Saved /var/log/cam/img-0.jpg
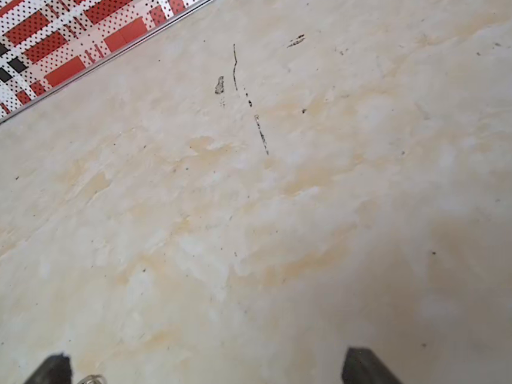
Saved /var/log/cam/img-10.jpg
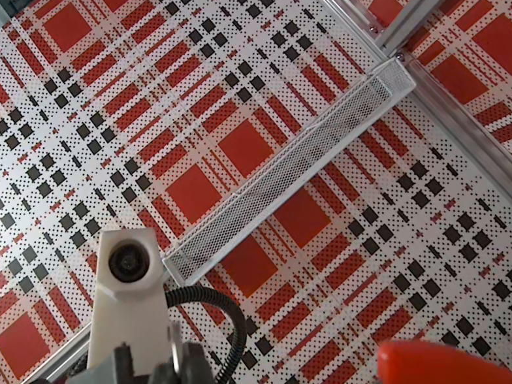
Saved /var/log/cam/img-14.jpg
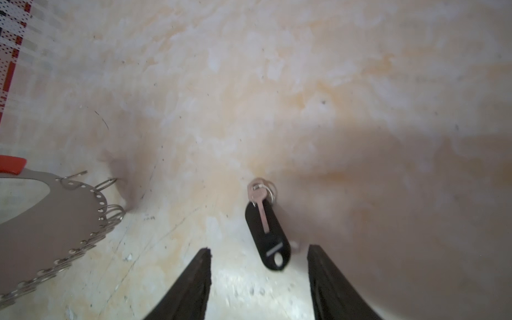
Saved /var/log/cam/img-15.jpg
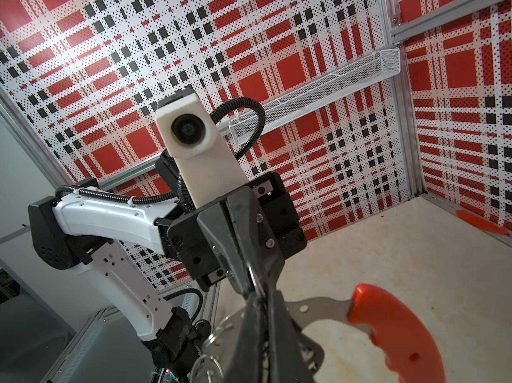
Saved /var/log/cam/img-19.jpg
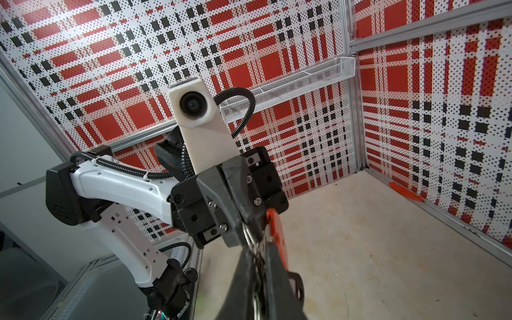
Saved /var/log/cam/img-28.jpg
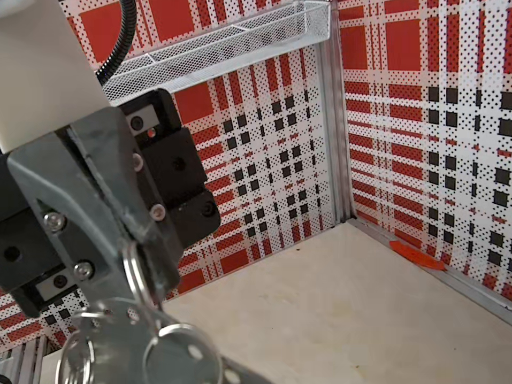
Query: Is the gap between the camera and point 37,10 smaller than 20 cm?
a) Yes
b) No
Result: a
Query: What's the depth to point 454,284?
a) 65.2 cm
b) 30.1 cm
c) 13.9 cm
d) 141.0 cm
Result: a
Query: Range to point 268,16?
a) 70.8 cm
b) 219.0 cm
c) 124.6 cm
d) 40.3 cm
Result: a
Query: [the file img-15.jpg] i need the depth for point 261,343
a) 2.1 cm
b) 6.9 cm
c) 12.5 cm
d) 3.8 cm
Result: b
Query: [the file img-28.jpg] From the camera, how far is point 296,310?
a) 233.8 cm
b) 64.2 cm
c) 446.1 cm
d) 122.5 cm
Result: b
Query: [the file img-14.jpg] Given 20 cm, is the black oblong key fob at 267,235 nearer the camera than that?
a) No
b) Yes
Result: b
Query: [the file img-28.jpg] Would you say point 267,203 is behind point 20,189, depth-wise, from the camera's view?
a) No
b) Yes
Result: b
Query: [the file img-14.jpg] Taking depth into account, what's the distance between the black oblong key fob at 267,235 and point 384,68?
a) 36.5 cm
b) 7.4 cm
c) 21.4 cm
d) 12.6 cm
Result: d
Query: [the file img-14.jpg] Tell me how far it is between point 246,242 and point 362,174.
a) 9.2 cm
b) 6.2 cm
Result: a
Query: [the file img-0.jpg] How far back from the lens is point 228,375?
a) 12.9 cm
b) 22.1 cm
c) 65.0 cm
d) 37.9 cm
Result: b
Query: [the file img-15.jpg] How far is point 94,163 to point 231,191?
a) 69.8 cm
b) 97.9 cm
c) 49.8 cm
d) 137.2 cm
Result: a
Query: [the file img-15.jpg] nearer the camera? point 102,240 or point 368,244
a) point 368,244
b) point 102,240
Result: b
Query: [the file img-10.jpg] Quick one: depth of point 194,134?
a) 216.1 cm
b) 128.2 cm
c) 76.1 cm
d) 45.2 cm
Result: c
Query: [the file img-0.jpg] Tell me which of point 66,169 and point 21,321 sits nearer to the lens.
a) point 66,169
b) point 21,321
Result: b
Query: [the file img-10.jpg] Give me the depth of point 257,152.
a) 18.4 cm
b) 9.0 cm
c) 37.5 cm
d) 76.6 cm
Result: d
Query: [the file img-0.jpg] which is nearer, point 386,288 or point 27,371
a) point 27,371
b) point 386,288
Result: b
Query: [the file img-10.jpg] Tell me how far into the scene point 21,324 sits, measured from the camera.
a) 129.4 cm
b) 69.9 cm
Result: b
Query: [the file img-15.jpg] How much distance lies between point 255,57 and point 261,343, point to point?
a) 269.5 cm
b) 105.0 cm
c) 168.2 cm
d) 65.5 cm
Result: d
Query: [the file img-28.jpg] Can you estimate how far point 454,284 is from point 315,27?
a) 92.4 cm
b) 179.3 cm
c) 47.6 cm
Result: c
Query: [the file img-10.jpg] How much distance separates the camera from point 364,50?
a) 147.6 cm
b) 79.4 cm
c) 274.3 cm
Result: b
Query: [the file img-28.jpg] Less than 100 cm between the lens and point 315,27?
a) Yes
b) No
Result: a
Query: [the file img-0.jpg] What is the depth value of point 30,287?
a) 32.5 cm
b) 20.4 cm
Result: a
